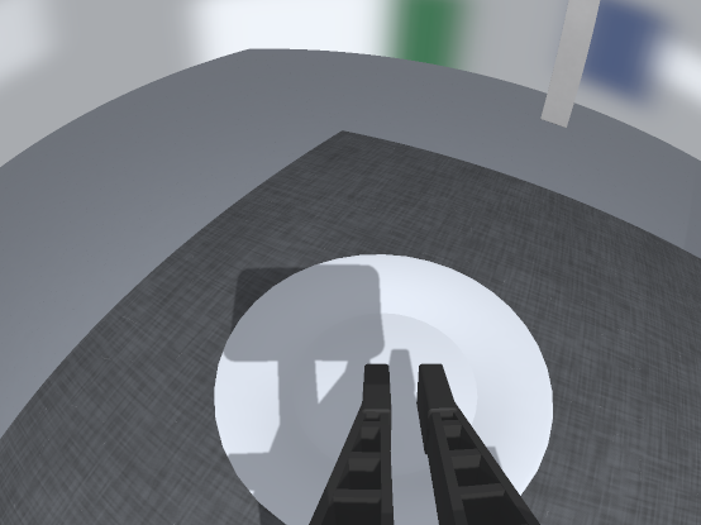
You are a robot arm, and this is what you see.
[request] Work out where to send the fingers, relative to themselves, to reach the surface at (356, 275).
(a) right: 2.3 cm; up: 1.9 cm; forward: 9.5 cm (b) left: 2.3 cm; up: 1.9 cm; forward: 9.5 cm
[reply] b
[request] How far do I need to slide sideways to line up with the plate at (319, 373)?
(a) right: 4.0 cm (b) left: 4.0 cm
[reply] b
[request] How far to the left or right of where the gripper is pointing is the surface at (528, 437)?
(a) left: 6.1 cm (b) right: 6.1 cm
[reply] b
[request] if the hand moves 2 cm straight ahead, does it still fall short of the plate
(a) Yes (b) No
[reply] a
